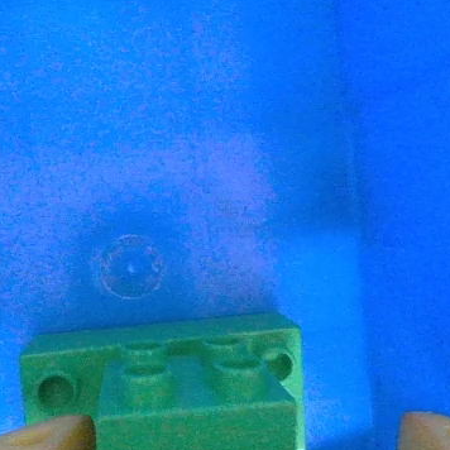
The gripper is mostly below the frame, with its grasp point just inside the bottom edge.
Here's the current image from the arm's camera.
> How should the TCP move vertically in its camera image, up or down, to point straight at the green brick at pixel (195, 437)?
up
